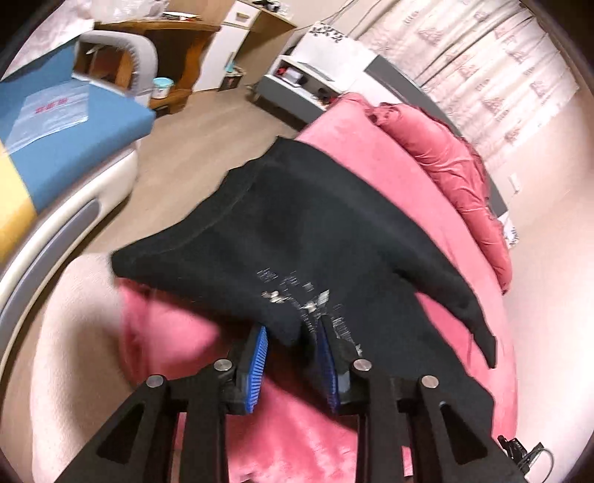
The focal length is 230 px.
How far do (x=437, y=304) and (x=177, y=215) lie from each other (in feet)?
2.736

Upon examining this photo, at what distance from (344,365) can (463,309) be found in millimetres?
505

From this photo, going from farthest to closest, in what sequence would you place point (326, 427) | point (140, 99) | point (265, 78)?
point (265, 78)
point (140, 99)
point (326, 427)

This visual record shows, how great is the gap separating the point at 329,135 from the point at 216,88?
1.286m

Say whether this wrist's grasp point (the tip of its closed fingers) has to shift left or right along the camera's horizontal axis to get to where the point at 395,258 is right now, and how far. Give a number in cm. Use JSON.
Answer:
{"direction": "right", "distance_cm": 14.6}

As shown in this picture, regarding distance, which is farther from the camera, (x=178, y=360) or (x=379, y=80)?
(x=379, y=80)

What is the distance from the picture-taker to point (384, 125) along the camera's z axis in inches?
38.32

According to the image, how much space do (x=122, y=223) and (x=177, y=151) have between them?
0.472 m

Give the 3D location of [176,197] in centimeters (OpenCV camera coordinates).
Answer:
(-44.8, -24.3, 77.6)

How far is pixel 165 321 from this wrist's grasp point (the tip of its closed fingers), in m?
0.094

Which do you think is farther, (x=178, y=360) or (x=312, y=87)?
(x=312, y=87)

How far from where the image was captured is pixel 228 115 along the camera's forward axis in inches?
48.82

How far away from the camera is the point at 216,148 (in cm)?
103.0

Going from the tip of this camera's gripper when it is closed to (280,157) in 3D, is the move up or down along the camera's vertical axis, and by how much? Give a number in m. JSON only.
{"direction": "up", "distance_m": 0.191}

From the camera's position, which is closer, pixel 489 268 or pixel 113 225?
pixel 113 225

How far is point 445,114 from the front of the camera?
4.393 feet

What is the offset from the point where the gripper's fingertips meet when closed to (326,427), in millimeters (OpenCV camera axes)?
(32, 125, 44)

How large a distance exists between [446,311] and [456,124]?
79.28 inches

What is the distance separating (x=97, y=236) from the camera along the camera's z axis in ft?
1.744

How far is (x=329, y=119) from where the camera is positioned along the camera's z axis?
62.7cm

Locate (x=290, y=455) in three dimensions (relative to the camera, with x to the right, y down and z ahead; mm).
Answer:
(-2, 162, 139)

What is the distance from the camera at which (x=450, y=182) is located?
1046mm

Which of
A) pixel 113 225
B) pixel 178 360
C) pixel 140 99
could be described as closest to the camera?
pixel 178 360

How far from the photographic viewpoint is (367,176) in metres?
0.487

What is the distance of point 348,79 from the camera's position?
1411 mm

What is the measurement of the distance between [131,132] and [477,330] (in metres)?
0.988

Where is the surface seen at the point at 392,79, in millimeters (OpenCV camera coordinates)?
(808, -1468, 1293)
